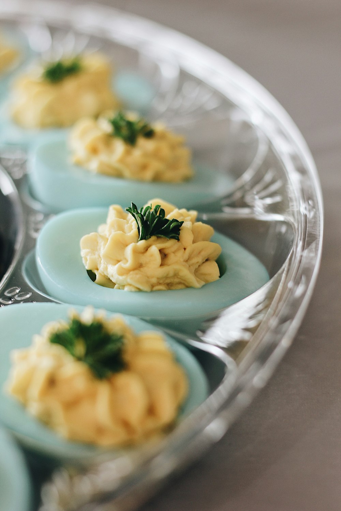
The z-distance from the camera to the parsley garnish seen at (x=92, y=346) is 7 inches.
